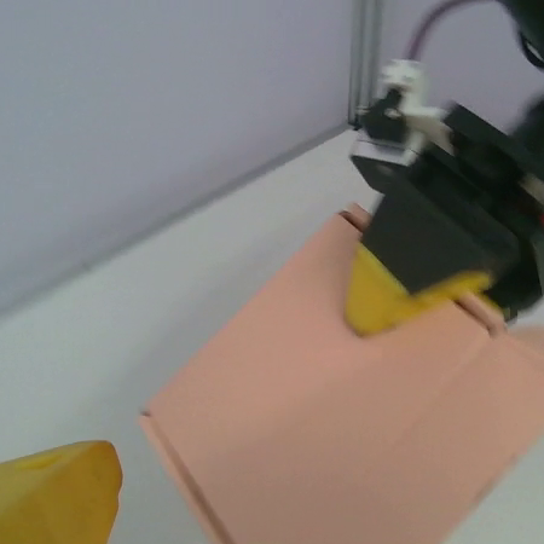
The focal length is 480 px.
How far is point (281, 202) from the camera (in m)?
0.621
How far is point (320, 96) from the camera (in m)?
0.756
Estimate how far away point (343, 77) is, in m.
0.779
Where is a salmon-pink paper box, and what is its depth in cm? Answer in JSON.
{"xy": [328, 452], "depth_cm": 19.6}
